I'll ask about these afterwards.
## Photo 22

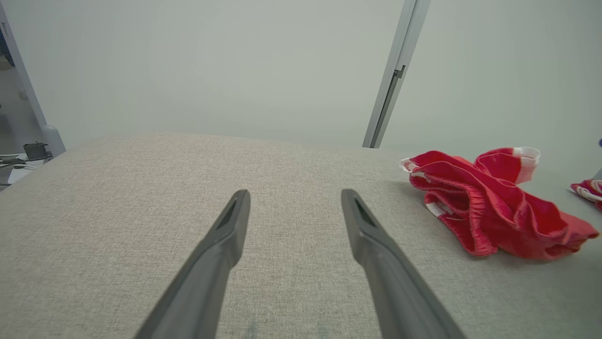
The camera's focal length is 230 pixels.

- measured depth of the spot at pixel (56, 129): 67 centimetres
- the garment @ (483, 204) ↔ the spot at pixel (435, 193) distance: 6 centimetres
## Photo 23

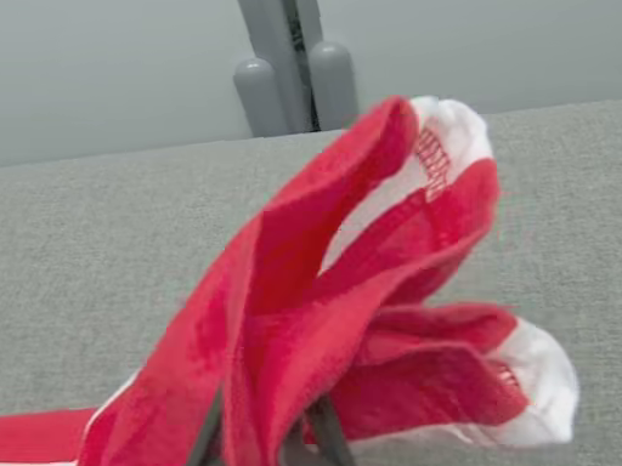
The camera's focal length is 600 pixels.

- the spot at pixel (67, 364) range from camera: 24 centimetres
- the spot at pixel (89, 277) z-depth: 27 centimetres
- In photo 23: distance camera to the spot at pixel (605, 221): 24 centimetres
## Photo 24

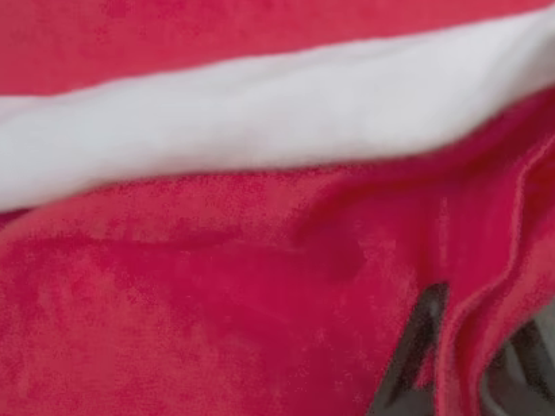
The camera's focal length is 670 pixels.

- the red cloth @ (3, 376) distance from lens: 12 centimetres
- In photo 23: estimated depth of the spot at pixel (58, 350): 24 centimetres
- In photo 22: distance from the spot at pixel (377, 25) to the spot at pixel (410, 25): 9 centimetres
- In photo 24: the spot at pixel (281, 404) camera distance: 10 centimetres
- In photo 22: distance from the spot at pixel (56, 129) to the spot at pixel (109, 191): 68 centimetres
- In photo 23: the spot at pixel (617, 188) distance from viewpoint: 25 centimetres
